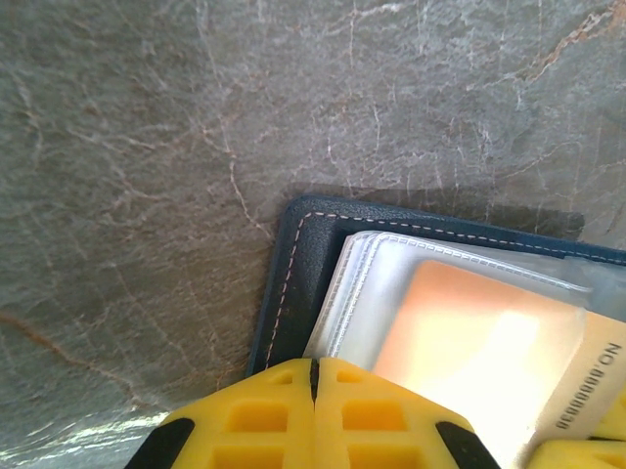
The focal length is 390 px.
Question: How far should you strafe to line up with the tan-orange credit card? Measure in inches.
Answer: Right 2.0 in

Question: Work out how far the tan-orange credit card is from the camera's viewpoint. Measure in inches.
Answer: Roughly 3.6 in

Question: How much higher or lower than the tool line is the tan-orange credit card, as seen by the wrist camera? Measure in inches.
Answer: Up 0.2 in

